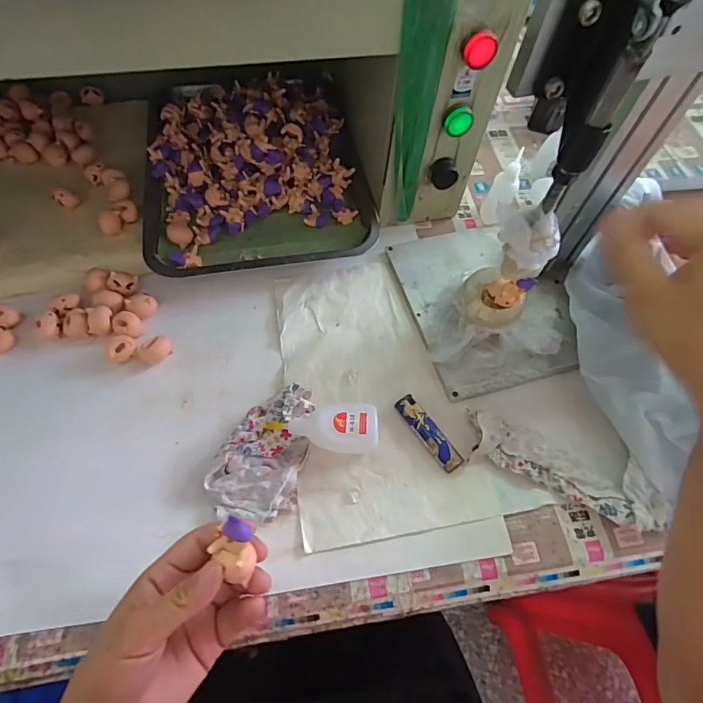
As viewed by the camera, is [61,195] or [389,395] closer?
[389,395]

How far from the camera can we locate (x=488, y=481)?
0.41 m

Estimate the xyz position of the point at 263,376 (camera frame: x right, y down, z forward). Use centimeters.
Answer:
(-8.9, 2.5, 45.0)

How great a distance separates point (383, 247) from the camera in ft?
1.74

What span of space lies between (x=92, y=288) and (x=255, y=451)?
255 millimetres

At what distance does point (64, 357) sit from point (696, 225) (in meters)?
0.52

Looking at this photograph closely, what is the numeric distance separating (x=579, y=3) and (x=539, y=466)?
34.9 cm

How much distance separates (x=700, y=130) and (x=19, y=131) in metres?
0.96

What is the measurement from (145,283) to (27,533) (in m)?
0.26

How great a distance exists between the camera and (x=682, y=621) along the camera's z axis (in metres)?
0.27

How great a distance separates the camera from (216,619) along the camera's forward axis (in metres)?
0.31

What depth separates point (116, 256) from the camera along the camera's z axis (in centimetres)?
49.6

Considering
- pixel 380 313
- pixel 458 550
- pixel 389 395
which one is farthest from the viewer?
pixel 380 313

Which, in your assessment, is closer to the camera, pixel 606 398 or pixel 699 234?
pixel 699 234

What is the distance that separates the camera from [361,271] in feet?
1.69

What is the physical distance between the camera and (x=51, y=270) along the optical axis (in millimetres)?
509

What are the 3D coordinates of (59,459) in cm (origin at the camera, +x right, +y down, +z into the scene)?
(-26.8, 9.9, 40.8)

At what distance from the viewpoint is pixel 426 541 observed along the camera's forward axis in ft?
1.26

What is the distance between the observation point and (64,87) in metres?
0.58

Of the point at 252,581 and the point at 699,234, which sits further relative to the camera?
the point at 252,581

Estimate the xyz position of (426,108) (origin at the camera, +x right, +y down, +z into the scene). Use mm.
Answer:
(71, -232, 416)

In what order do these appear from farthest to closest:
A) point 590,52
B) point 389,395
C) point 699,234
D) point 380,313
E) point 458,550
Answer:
1. point 380,313
2. point 389,395
3. point 458,550
4. point 590,52
5. point 699,234

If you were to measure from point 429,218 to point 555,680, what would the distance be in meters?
0.95
